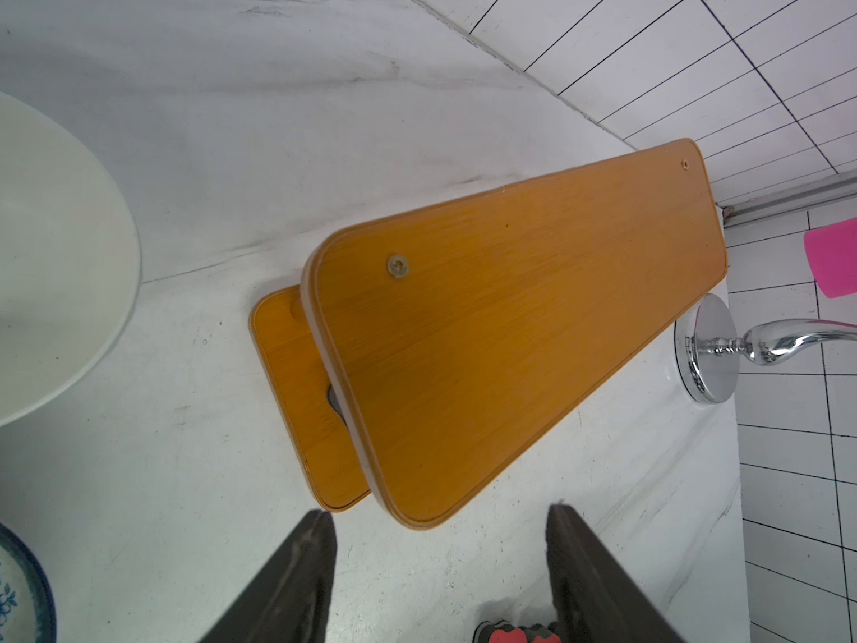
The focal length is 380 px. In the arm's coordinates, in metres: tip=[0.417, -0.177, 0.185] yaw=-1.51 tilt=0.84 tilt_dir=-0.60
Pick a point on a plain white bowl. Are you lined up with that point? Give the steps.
Plain white bowl: pixel (9, 265)
Where the gripper would land if it went straight down: (387, 498)
Error right in the picture ≈ -0.122 m
Error up in the picture ≈ 0.081 m
Picture right, in the arm's axes = (cos(yaw), sin(yaw)) = (cos(-1.51), sin(-1.51)) = (0.061, -0.998)
Picture up, in the arm's axes = (-sin(yaw), cos(yaw)) = (0.998, 0.061)
Move = error right × picture right + error up × picture up = -0.122 × (0.061, -0.998) + 0.081 × (0.998, 0.061) = (0.073, 0.127) m
Target = tip + move = (0.417, -0.177) + (0.073, 0.127) = (0.490, -0.050) m
Distance to move = √(0.073² + 0.127²) = 0.146 m
Lined up (within 0.02 m)? 0.146 ≥ 0.02, so no
